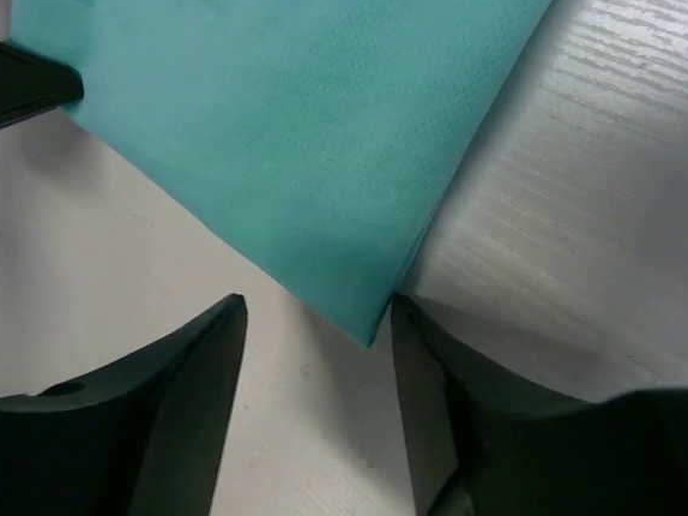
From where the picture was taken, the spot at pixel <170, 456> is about 3.2 inches away.
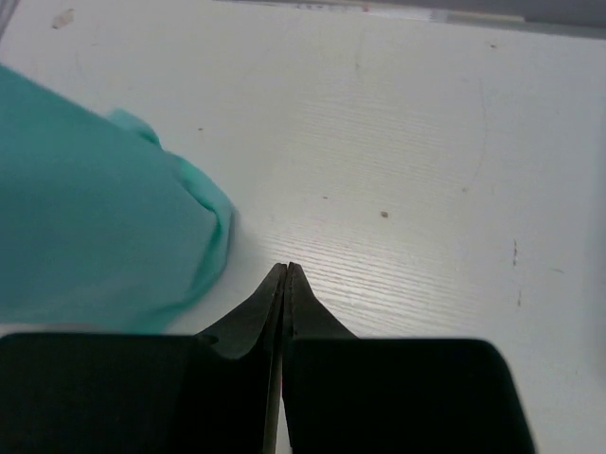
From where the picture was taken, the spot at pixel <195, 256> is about 11.1 inches away.
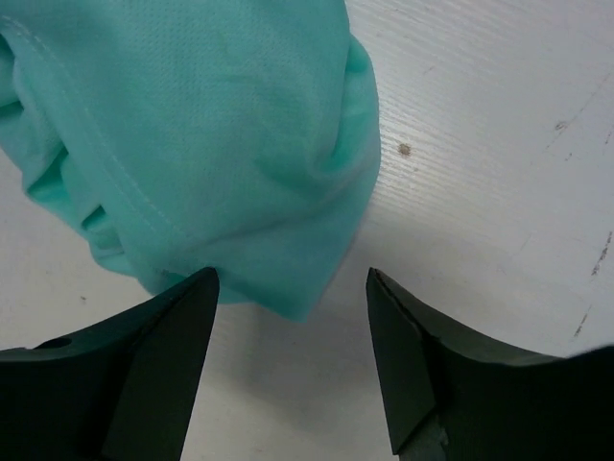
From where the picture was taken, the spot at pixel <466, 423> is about 2.4 inches away.
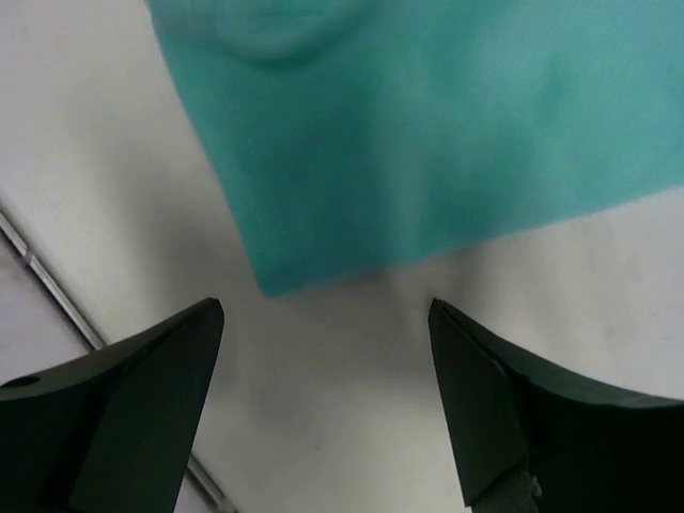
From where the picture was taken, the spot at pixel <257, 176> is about 5.5 inches away.
